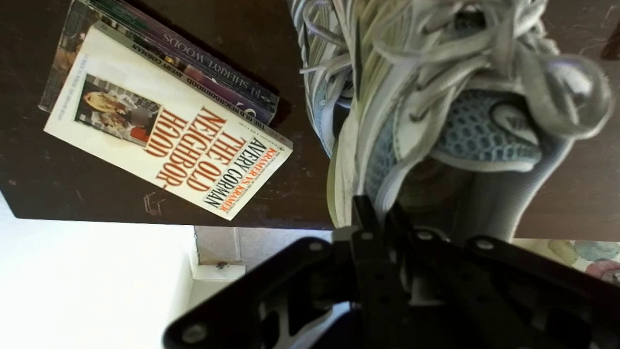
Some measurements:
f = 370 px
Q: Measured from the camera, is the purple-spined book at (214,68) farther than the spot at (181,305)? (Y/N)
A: N.
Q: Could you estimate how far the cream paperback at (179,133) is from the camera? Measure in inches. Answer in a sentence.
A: The cream paperback at (179,133) appears at a camera distance of 12.5in.
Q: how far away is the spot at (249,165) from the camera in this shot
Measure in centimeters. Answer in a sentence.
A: The distance between the lens and the spot at (249,165) is 34.2cm.
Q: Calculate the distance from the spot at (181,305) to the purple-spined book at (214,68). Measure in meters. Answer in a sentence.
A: The 3D distance between the spot at (181,305) and the purple-spined book at (214,68) comes to 1.399m.
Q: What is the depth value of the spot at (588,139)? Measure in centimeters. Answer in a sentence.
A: The z-distance from the camera to the spot at (588,139) is 40.0cm.
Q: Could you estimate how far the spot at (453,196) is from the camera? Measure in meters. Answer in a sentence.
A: The spot at (453,196) has a depth from the camera of 0.186m.
